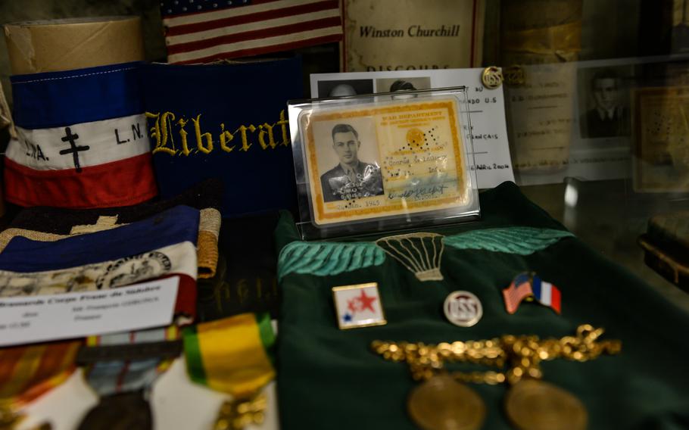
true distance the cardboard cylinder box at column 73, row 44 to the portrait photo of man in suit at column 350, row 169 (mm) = 184
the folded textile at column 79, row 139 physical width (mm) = 103
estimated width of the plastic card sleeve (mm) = 104
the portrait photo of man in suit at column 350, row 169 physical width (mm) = 33
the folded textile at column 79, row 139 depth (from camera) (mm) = 496
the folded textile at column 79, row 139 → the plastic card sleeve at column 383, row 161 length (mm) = 186
